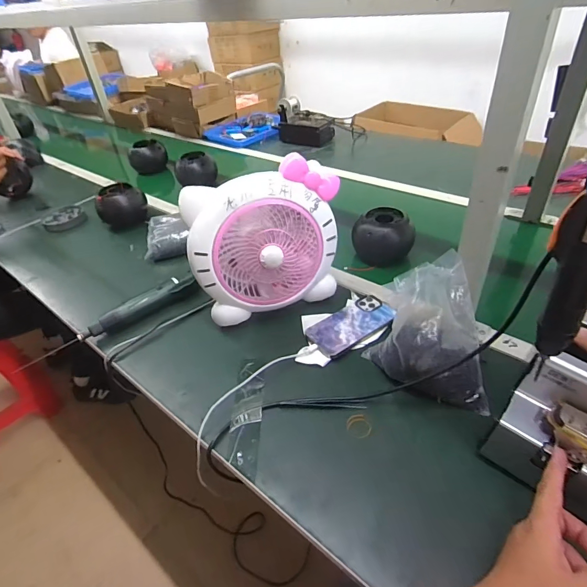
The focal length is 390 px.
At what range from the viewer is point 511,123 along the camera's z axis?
0.45 meters

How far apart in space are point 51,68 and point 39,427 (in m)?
1.98

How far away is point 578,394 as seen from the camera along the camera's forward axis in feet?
1.37

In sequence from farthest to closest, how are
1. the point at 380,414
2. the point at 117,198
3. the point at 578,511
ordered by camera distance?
the point at 117,198 → the point at 380,414 → the point at 578,511

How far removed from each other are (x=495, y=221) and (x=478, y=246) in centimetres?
4.1

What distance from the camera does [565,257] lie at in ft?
1.04

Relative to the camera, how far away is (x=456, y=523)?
0.44 metres

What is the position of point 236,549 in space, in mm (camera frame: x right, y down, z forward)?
(-159, 715, 1086)

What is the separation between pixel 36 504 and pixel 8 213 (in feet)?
3.08

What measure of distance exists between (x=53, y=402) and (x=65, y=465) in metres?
0.31

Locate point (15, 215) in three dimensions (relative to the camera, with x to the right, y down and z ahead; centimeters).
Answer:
(-85.8, -24.0, 119.8)

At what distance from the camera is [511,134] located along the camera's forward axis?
1.480 ft

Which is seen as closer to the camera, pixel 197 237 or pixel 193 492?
pixel 197 237

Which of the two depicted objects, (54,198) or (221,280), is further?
(54,198)

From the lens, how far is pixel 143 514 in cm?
121.9

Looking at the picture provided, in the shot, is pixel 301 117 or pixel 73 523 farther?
pixel 301 117

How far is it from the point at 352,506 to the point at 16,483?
55.02 inches

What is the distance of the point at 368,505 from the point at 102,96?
7.159 feet

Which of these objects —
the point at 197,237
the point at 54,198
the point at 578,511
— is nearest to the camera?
the point at 578,511

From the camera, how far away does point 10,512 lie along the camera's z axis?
124.5 cm

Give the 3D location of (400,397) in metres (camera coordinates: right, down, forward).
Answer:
(0.159, 0.154, 0.576)

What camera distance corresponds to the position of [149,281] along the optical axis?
904mm

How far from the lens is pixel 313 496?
1.585 ft
